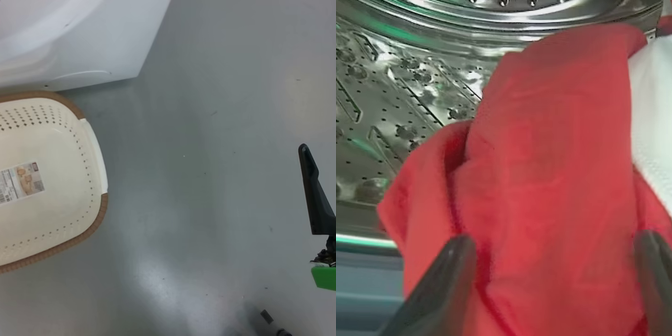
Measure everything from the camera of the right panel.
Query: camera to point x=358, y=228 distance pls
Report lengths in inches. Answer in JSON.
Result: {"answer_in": 6.0}
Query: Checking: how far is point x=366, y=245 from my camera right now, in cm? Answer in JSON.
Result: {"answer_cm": 14.8}
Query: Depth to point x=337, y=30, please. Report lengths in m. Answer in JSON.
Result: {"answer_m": 0.352}
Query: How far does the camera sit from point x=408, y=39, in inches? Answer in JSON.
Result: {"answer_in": 14.8}
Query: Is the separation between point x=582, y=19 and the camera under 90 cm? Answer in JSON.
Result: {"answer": true}
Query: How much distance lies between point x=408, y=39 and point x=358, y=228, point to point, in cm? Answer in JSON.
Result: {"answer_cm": 26.2}
